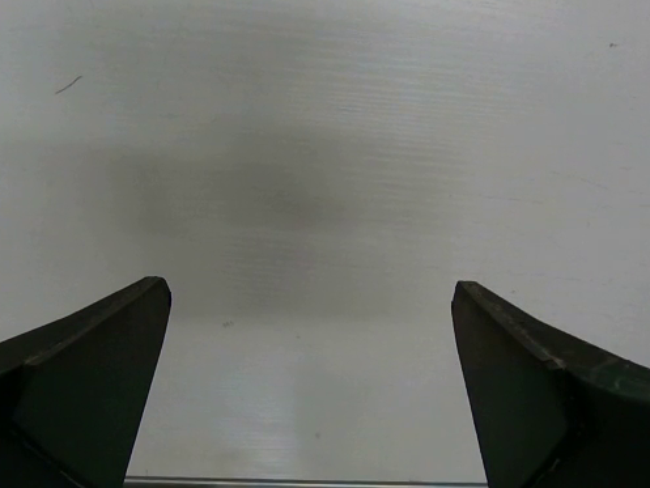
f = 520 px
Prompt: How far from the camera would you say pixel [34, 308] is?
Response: Its depth is about 25.8 centimeters.

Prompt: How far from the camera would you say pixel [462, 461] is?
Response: Its depth is about 35.0 centimeters.

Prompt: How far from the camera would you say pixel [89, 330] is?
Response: Its depth is about 10.4 centimeters.

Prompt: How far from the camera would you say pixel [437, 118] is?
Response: Its depth is about 21.9 centimeters.

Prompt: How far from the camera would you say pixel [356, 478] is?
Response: Its depth is about 35.2 centimeters.

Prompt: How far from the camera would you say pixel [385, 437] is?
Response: Its depth is about 33.1 centimeters.

